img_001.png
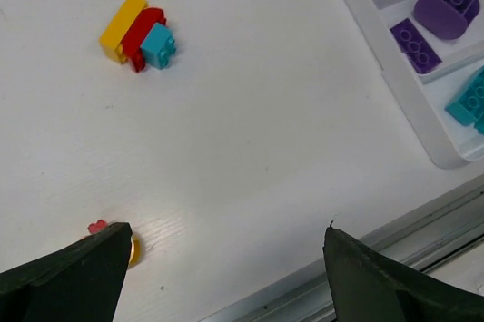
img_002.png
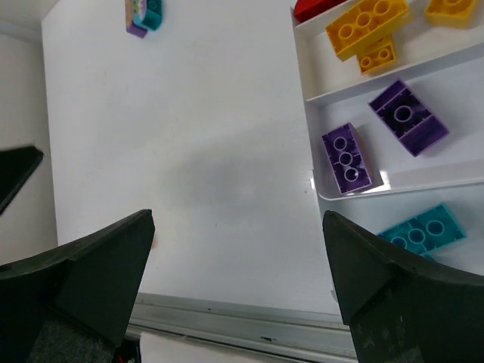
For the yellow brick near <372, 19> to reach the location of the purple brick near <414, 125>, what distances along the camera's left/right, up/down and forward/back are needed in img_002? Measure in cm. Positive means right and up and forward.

(3.0, -9.0, -0.8)

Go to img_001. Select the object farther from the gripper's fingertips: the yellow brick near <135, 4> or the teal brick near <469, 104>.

teal brick

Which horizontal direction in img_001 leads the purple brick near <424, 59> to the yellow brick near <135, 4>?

left

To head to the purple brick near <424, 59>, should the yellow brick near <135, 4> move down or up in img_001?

down

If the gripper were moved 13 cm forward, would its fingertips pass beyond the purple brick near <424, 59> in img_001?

No.

